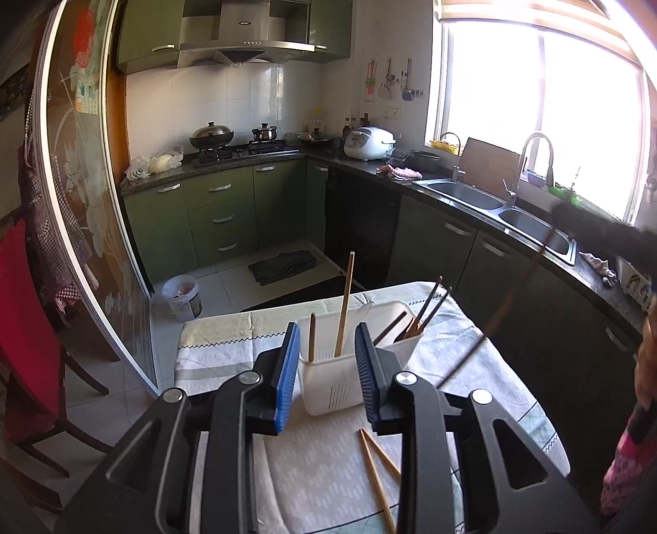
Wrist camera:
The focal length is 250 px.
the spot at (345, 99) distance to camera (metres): 1.78
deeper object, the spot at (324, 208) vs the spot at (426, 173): spot at (324, 208)
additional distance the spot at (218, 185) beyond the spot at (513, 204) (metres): 0.46
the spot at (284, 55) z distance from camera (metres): 1.38
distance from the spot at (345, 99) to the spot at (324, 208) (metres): 1.04
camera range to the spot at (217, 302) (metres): 1.53
